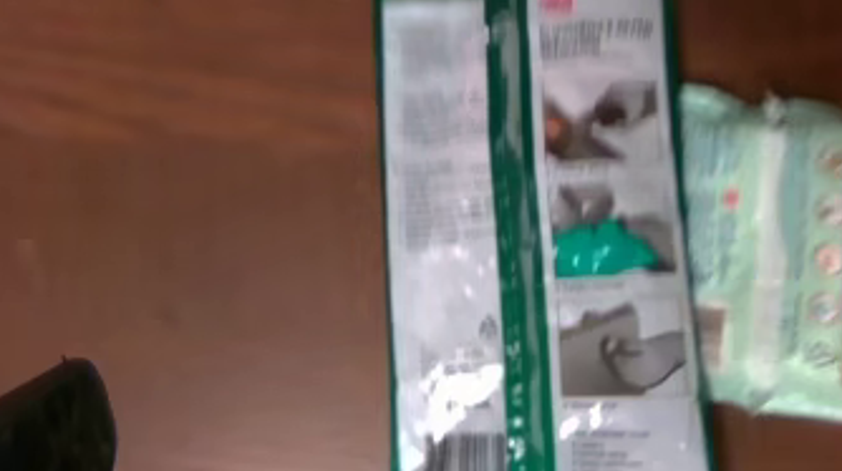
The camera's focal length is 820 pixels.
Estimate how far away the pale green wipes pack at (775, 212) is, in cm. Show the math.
Physical size ≈ 12.4 cm
Endpoints: (771, 412), (778, 102)
Size in the image = √((778 − 771)² + (412 − 102)²) = 310 px
Depth = focal length × physical size ÷ size in the image = 820 × 12.4 ÷ 310 = 32.8 cm
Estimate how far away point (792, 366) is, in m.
0.31
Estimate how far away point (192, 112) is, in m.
0.39
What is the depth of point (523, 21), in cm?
36.6
